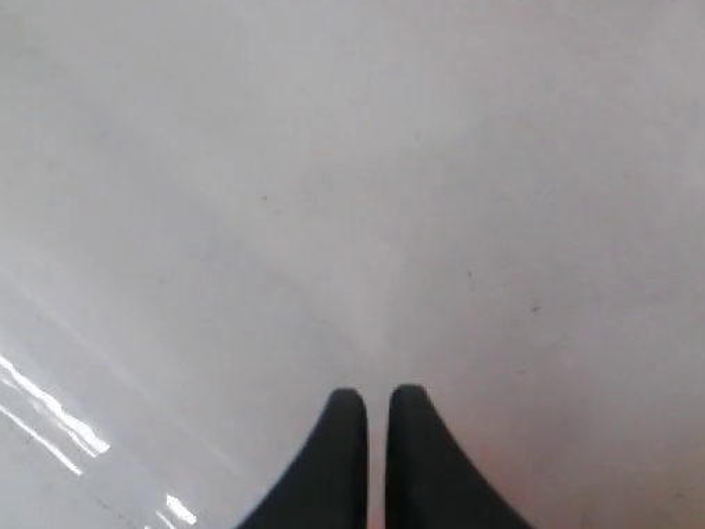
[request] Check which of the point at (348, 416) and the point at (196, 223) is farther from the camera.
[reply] point at (196, 223)
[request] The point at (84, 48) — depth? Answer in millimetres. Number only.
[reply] 137
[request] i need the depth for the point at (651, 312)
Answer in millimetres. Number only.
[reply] 121
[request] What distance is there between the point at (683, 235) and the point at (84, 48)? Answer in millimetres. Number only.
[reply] 117
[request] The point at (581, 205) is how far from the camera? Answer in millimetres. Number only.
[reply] 118
